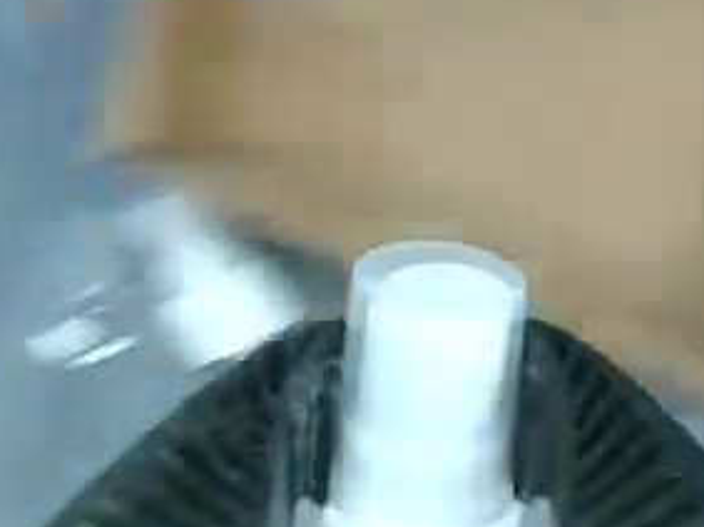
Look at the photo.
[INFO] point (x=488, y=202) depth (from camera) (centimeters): 25.0
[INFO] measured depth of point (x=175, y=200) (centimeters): 25.7
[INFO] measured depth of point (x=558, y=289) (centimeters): 24.9
